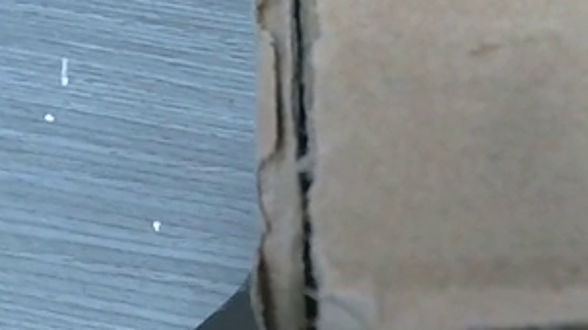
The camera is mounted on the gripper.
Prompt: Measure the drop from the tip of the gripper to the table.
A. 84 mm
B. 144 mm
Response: A

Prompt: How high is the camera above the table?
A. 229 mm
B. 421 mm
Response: A

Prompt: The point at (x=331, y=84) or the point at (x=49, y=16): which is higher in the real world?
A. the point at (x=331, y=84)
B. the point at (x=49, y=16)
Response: A

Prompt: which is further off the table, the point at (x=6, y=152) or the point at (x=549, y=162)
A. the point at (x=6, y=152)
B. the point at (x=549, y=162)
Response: B

